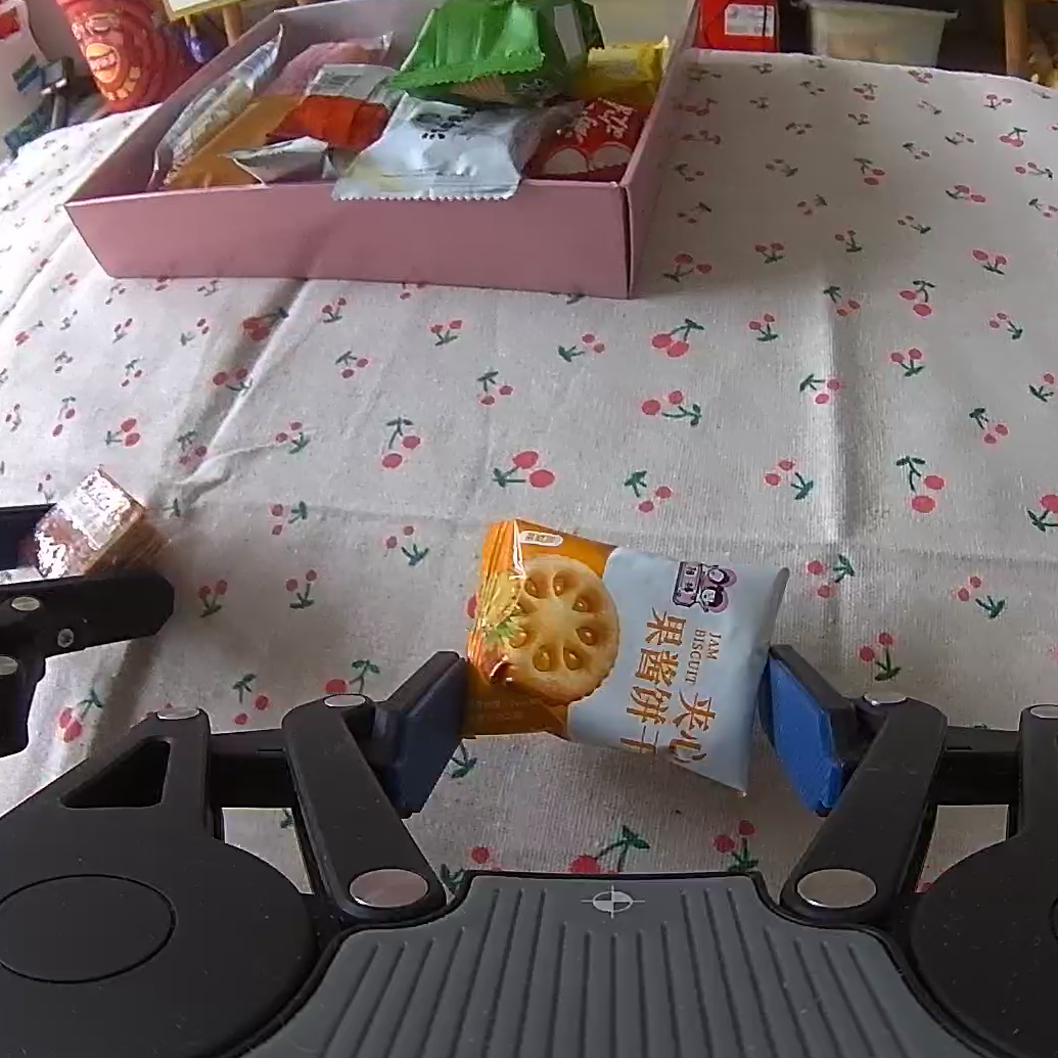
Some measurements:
Suppose the lens faces south horizontally: is the cherry-print cloth located at 945,346 more to the west or east of the image centre?
west
If air were blown at the cherry-print cloth located at 945,346 from the photo's middle outward, which way would the cherry-print cloth located at 945,346 be pushed, left or right?
right
